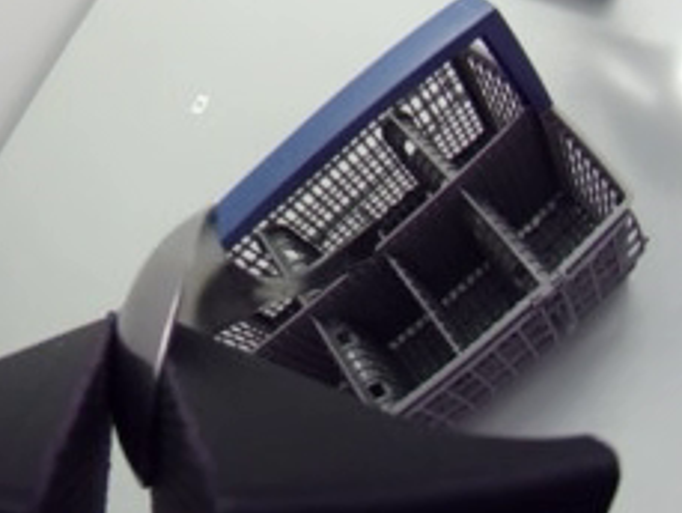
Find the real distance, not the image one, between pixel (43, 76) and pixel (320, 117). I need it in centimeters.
approx. 62.3 centimeters
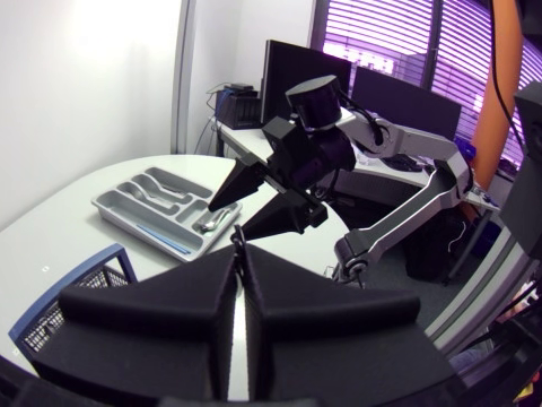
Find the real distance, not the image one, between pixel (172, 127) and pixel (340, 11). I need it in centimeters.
approx. 197.3 centimeters
